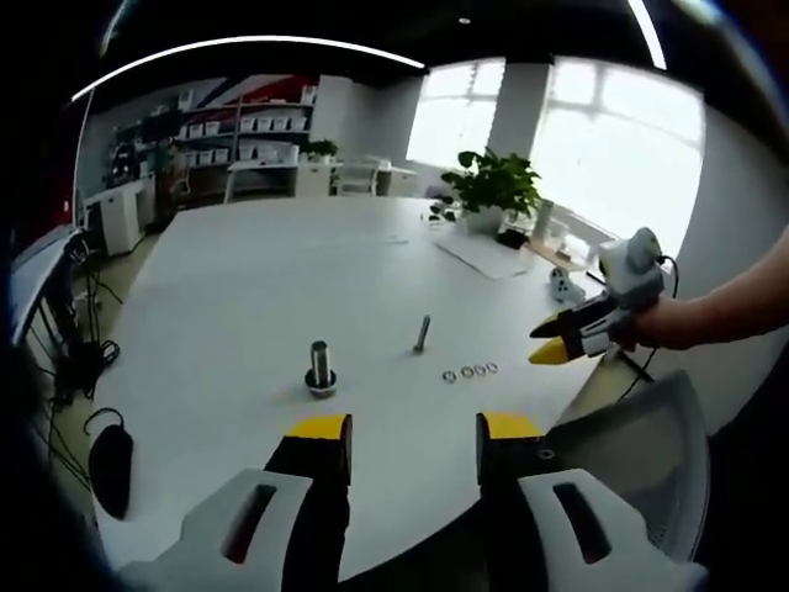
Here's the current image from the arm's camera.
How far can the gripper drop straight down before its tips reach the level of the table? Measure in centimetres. The tips are 14.4cm up.
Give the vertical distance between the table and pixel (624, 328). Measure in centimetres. It's 15.8cm up.
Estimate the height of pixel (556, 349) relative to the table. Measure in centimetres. Its height is 9.9cm.
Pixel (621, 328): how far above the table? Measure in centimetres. It's 15.7cm up.
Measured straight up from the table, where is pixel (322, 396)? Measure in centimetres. It's 0.0cm up.
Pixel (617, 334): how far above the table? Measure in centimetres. Its height is 14.9cm.
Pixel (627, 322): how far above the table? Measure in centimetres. Its height is 16.6cm.
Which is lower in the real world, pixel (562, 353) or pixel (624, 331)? It's pixel (562, 353).
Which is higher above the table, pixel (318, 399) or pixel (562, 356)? Pixel (562, 356) is higher.
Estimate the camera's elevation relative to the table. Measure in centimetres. The camera is at 25.2cm.
